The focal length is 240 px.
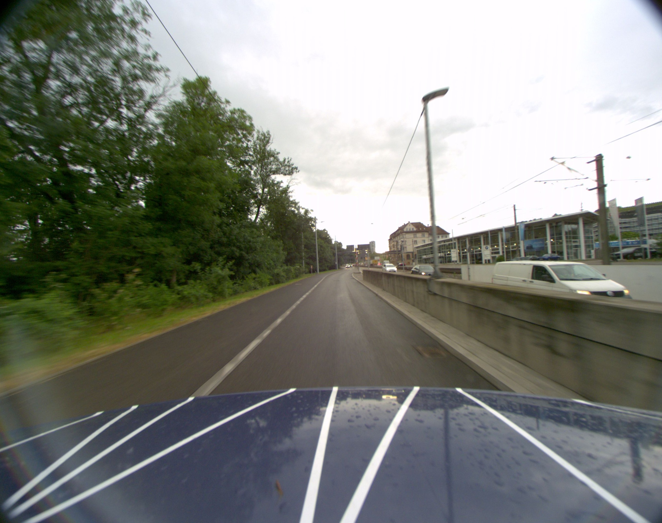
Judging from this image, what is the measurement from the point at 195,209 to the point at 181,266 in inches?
128

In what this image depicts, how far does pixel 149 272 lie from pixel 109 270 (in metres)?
1.69

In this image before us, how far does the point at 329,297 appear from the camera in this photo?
40.8 ft

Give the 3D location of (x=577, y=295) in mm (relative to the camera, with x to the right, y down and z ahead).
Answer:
(9306, 1290, 8839)

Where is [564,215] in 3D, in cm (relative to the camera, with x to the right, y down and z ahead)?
(4659, -905, 4700)

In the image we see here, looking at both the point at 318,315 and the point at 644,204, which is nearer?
the point at 318,315

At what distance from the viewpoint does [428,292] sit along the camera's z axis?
235 inches

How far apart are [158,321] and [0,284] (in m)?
5.22

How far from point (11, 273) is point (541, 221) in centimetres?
7271

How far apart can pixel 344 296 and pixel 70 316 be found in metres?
9.55

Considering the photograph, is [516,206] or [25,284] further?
[516,206]

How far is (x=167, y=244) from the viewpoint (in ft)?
42.3

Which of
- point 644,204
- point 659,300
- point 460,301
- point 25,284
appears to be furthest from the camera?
point 644,204

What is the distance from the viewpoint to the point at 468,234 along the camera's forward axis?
231 feet

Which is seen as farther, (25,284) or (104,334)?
(25,284)

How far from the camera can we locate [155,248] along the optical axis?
12.4 m

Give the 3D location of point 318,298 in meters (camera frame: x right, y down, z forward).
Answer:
(-0.65, 1.93, 12.59)

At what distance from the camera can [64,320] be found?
5482 millimetres

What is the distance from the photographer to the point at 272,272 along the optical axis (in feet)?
79.6

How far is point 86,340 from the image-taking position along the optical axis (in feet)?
20.8

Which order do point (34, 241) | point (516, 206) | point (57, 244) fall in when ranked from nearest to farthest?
point (34, 241)
point (57, 244)
point (516, 206)

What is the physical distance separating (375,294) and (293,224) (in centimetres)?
3097

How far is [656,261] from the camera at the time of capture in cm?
2596
